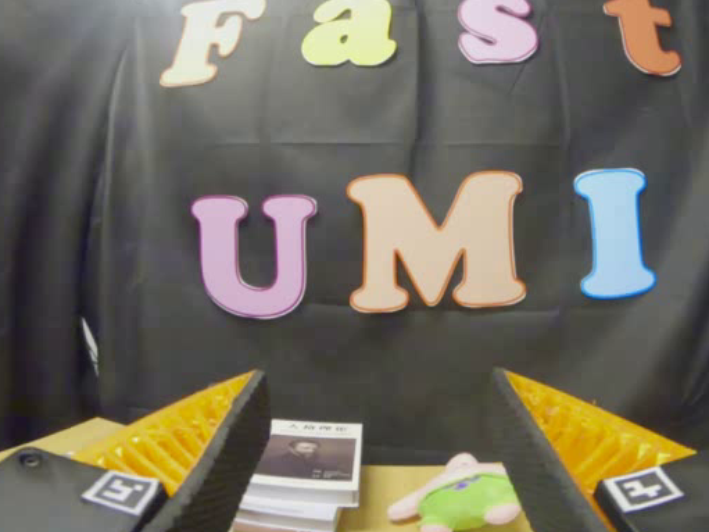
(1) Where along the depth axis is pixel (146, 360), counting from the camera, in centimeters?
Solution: 105.0 cm
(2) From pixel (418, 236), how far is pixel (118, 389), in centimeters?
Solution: 88.1 cm
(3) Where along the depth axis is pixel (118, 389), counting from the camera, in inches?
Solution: 41.0 in
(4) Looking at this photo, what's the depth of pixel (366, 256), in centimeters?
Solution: 95.5 cm
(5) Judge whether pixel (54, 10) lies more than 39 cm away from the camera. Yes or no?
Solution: yes
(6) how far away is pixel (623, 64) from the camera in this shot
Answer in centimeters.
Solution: 83.3 cm
